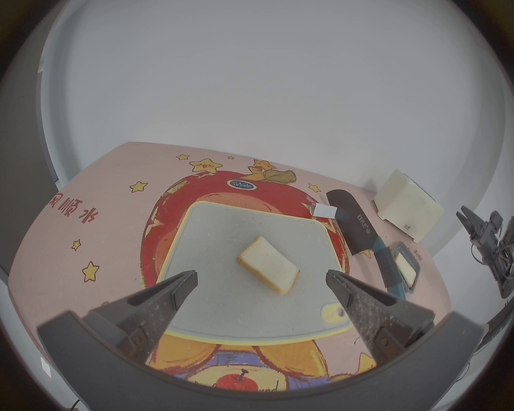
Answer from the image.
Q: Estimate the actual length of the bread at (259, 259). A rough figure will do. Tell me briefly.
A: About 8cm.
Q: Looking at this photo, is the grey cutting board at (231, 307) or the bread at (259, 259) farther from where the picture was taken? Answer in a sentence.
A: My answer is the bread.
